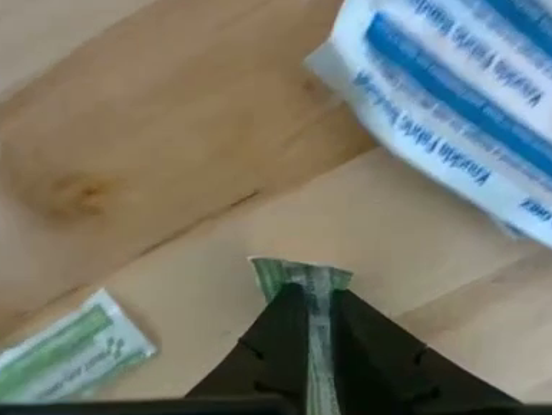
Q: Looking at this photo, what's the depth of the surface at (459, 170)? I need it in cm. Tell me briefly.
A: Around 9.2 cm.
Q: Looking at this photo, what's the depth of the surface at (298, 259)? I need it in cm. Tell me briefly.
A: Around 10.6 cm.
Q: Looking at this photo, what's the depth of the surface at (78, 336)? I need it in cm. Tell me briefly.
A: Around 10.6 cm.
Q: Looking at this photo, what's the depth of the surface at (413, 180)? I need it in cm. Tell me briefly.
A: Around 10.0 cm.
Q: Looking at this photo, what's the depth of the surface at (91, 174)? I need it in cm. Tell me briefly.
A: Around 9.3 cm.
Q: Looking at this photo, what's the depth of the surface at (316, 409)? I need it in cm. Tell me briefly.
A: Around 12.6 cm.
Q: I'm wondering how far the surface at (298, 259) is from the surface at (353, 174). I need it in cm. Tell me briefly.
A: Roughly 2.3 cm.
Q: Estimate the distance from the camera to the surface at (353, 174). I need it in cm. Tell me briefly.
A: 9.8 cm or so.
